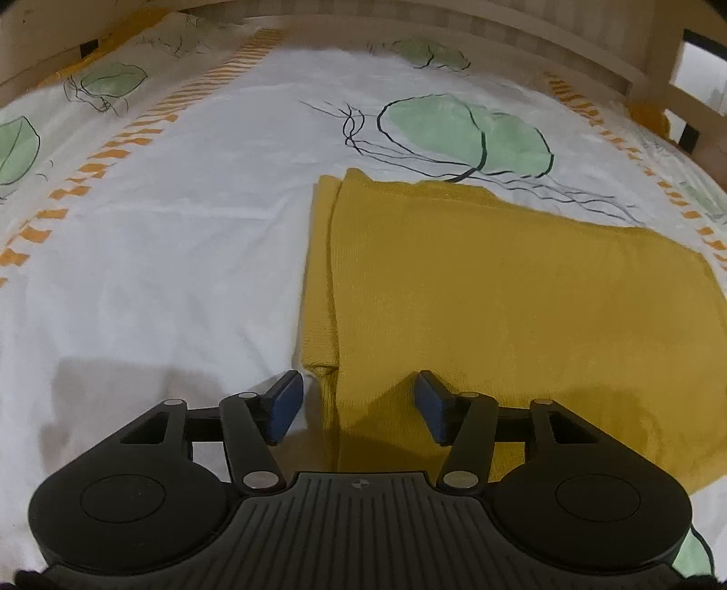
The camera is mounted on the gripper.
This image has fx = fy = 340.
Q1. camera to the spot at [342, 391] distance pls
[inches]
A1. 5.4

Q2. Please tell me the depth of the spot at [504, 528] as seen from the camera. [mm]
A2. 46

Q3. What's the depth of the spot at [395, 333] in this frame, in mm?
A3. 159

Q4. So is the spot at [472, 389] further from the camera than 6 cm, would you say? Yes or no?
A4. yes

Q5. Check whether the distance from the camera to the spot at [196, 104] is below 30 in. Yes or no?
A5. yes

